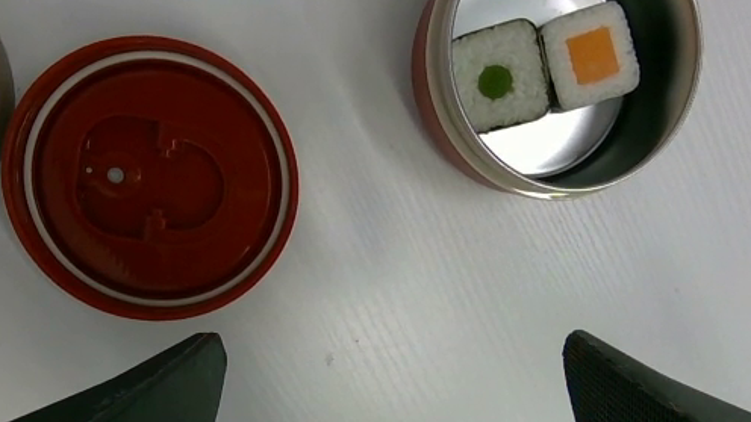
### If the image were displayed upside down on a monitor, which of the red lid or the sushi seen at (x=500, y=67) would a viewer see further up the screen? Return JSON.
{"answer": "the red lid"}

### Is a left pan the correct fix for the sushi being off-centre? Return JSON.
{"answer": "no"}

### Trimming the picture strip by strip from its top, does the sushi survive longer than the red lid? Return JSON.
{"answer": "no"}

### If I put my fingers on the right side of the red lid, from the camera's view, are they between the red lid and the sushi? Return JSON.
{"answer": "yes"}

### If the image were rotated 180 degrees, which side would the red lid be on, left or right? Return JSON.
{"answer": "right"}

